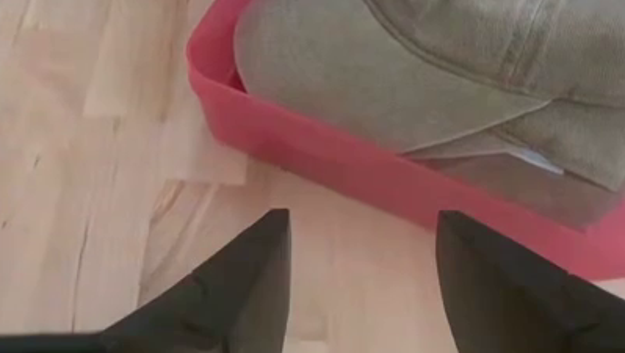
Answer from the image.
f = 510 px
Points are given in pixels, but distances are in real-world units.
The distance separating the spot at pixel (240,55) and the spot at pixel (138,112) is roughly 80 mm.
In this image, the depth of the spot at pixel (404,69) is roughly 227 mm.
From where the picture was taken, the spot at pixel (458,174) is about 250 mm away.
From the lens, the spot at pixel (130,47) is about 309 mm away.
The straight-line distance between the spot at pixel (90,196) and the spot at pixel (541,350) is 248 mm.
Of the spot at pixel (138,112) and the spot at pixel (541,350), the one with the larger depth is the spot at pixel (138,112).
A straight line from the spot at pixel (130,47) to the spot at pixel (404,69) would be 177 mm long.
